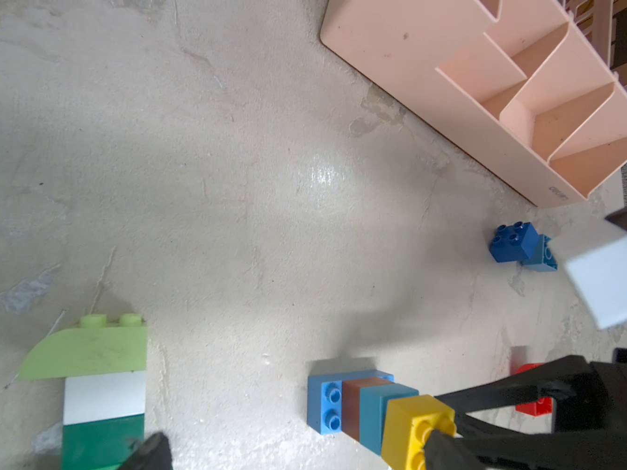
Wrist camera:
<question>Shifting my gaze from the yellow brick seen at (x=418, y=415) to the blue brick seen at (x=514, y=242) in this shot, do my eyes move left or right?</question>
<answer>right</answer>
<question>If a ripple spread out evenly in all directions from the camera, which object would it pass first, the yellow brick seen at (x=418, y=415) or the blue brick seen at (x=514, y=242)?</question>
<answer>the yellow brick</answer>
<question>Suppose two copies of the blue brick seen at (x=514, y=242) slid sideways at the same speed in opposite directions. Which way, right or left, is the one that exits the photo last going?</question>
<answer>left</answer>
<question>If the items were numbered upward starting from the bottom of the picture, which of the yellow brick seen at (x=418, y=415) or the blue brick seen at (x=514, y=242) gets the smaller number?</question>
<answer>the yellow brick</answer>
